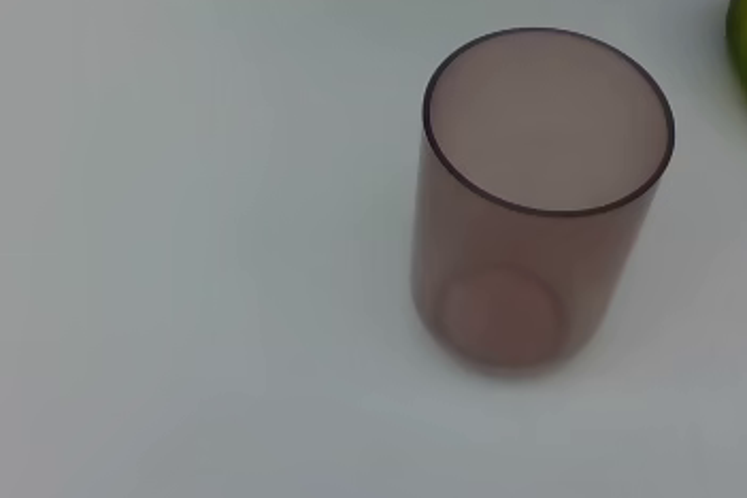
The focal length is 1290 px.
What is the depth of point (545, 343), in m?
0.386
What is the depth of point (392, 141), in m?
0.468
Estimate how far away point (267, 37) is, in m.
0.499
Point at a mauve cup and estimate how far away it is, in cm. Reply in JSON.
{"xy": [548, 147], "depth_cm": 36.9}
